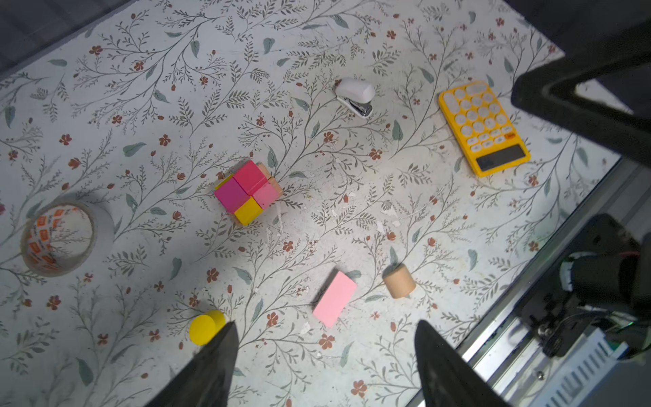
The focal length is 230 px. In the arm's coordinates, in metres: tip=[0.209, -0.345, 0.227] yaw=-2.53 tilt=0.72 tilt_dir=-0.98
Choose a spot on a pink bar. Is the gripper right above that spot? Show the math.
Pink bar: pixel (335, 299)
Where the gripper would land: (320, 288)
Error right in the image ≈ 0.019 m
Error up in the image ≈ -0.012 m
Image right, in the arm's axes = (cos(yaw), sin(yaw)) = (cos(-2.53), sin(-2.53)) = (-0.819, -0.574)
Image up, in the arm's axes = (-sin(yaw), cos(yaw)) = (0.574, -0.819)
Move = error right × image right + error up × image up = 0.019 × (-0.819, -0.574) + (-0.012) × (0.574, -0.819) = (-0.022, -0.001) m
New position = tip + move = (0.209, -0.345) + (-0.022, -0.001) = (0.187, -0.346) m
Length of the move = √((-0.022)² + (-0.001)²) = 0.022 m
Lined up (within 0.02 m)? 0.022 ≥ 0.02, so no
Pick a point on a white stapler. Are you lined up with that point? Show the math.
White stapler: pixel (355, 95)
Where the gripper would land: (320, 288)
Error right in the image ≈ 0.049 m
Error up in the image ≈ 0.245 m
Image right, in the arm's axes = (cos(yaw), sin(yaw)) = (cos(-2.53), sin(-2.53)) = (-0.819, -0.574)
Image up, in the arm's axes = (-sin(yaw), cos(yaw)) = (0.574, -0.819)
Move = error right × image right + error up × image up = 0.049 × (-0.819, -0.574) + 0.245 × (0.574, -0.819) = (0.100, -0.229) m
New position = tip + move = (0.209, -0.345) + (0.100, -0.229) = (0.309, -0.574) m
Length of the move = √(0.100² + (-0.229)²) = 0.250 m
Lined up (within 0.02 m)? 0.250 ≥ 0.02, so no
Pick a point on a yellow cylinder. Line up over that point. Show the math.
Yellow cylinder: pixel (206, 326)
Where the gripper would land: (320, 288)
Error right in the image ≈ -0.132 m
Error up in the image ≈ -0.036 m
Image right, in the arm's axes = (cos(yaw), sin(yaw)) = (cos(-2.53), sin(-2.53)) = (-0.819, -0.574)
Image up, in the arm's axes = (-sin(yaw), cos(yaw)) = (0.574, -0.819)
Move = error right × image right + error up × image up = -0.132 × (-0.819, -0.574) + (-0.036) × (0.574, -0.819) = (0.087, 0.105) m
New position = tip + move = (0.209, -0.345) + (0.087, 0.105) = (0.296, -0.240) m
Length of the move = √(0.087² + 0.105²) = 0.136 m
Lined up before moving (within 0.02 m)? 0.136 ≥ 0.02, so no
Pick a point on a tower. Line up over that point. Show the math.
Tower: pixel (248, 192)
Where the gripper would land: (320, 288)
Error right in the image ≈ -0.090 m
Error up in the image ≈ 0.109 m
Image right, in the arm's axes = (cos(yaw), sin(yaw)) = (cos(-2.53), sin(-2.53)) = (-0.819, -0.574)
Image up, in the arm's axes = (-sin(yaw), cos(yaw)) = (0.574, -0.819)
Move = error right × image right + error up × image up = -0.090 × (-0.819, -0.574) + 0.109 × (0.574, -0.819) = (0.136, -0.038) m
New position = tip + move = (0.209, -0.345) + (0.136, -0.038) = (0.345, -0.383) m
Length of the move = √(0.136² + (-0.038)²) = 0.141 m
Lined up before moving (within 0.02 m)? 0.141 ≥ 0.02, so no
